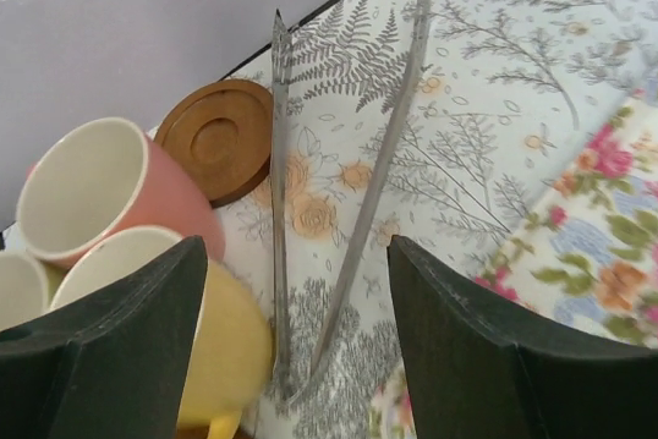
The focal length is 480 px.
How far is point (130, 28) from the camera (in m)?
0.39
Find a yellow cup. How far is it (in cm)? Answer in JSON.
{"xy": [230, 363], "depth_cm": 21.2}
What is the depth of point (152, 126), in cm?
46.6
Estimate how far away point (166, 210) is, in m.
0.25
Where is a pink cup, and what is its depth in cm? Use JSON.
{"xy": [105, 181], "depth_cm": 28.0}
